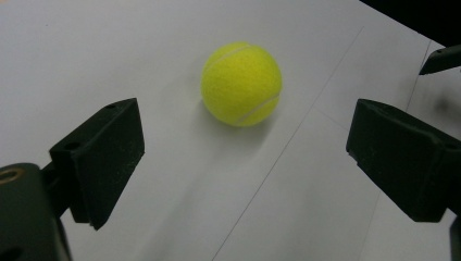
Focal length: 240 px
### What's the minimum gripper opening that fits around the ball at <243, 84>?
6.0cm

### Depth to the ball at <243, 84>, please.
16.3cm

